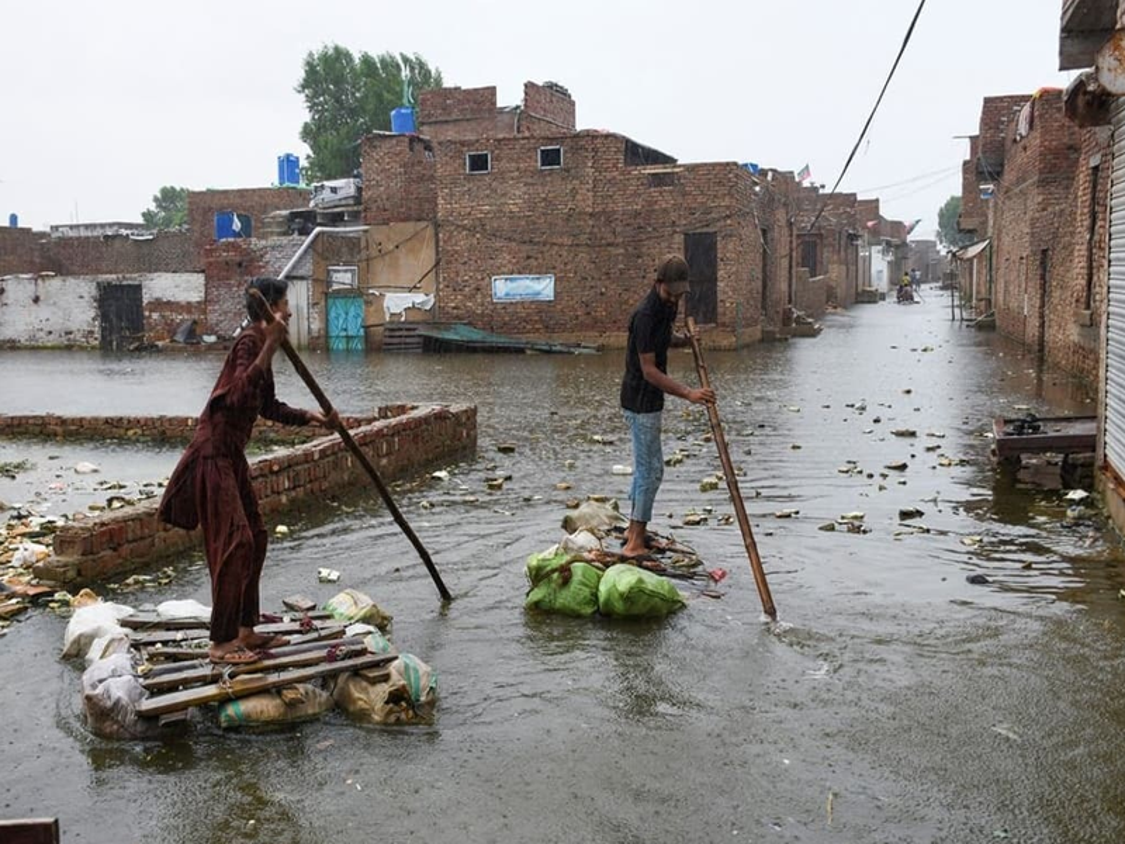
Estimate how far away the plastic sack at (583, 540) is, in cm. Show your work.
Edge pixels: (560, 542), (601, 542)
True size ≈ 23.3 cm
Size in pixels = 601 − 560 = 41 px
Focal length ≈ 1090 px
Depth = focal length × true size / size in pixels = 1090 × 23.3 / 41 = 619.4 cm
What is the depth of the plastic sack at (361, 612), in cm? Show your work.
Edge pixels: (328, 600), (391, 626)
True size ≈ 34.3 cm
Size in pixels = √((391 − 328)² + (626 − 600)²) = 68 px
Depth = focal length × true size / size in pixels = 1090 × 34.3 / 68 = 549.8 cm
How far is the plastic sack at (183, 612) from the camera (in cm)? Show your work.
Edge pixels: (156, 609), (211, 611)
True size ≈ 27.4 cm
Size in pixels = √((211 − 156)² + (611 − 609)²) = 55 px
Depth = focal length × true size / size in pixels = 1090 × 27.4 / 55 = 543.0 cm
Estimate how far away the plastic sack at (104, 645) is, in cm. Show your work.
Edge pixels: (85, 656), (129, 639)
True size ≈ 21.0 cm
Size in pixels = √((129 − 85)² + (656 − 639)²) = 47 px
Depth = focal length × true size / size in pixels = 1090 × 21.0 / 47 = 487.0 cm
